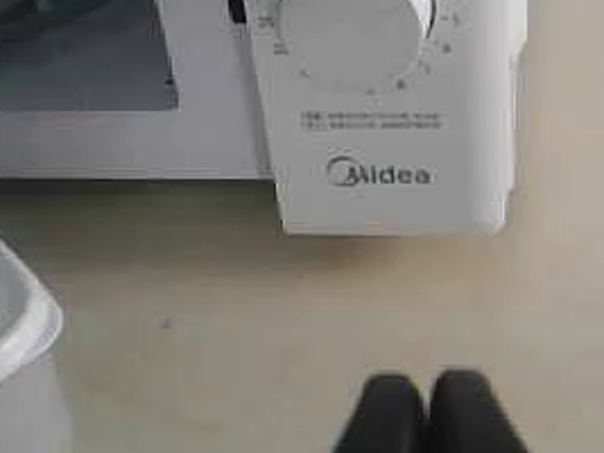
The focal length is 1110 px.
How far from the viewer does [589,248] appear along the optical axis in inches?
15.44

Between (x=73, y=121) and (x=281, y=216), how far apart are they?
8.6cm

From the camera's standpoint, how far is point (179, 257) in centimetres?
42.3

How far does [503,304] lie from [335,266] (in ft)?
0.21

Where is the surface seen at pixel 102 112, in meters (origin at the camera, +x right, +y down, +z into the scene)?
(-0.074, -0.043, 0.427)

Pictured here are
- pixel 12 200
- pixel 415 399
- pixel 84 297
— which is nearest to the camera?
pixel 415 399

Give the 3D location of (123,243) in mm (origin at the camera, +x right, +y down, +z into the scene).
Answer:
(-67, 6, 434)

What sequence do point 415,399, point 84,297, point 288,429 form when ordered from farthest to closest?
point 84,297, point 288,429, point 415,399

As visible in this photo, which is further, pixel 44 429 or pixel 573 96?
pixel 573 96

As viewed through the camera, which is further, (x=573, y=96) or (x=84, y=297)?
(x=573, y=96)

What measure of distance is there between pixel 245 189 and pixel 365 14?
0.14 meters

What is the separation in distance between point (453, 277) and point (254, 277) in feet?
0.24

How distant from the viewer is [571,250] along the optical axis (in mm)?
392

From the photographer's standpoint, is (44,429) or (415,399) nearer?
(415,399)

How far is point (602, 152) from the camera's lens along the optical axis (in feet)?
1.43

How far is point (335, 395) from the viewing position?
1.168 feet

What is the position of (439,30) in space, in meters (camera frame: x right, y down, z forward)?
(0.042, -0.060, 0.334)

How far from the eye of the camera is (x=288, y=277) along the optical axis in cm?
40.5

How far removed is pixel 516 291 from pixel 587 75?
0.478 ft

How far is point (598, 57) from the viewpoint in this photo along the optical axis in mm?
494

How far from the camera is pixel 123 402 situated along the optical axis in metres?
0.37

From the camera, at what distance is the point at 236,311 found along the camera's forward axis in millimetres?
394

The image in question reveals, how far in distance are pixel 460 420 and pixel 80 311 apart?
317 mm
